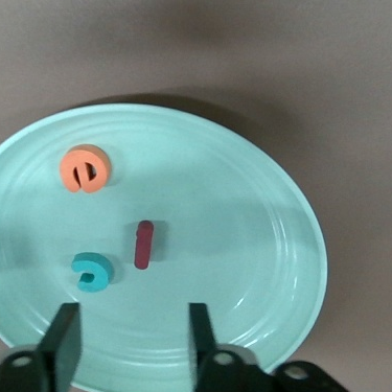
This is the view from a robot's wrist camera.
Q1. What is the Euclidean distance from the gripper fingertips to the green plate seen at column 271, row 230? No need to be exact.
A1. Around 9 cm

